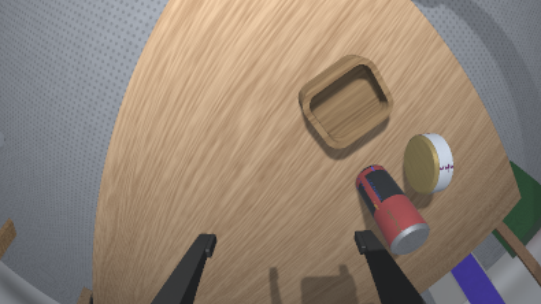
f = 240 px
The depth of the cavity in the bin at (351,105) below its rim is 0.9 inches.
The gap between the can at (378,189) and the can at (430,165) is 1.0 inches.
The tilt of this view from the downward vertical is 29°.
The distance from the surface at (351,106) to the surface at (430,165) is 5.1 inches.
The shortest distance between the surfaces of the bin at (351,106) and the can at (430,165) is 2.5 inches.
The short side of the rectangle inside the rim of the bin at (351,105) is 2.8 inches.
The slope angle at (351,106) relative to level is 0°.
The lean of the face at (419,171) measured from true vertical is 0°.
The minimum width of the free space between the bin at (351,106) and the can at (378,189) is 2.6 inches.
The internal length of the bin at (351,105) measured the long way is 3.2 inches.
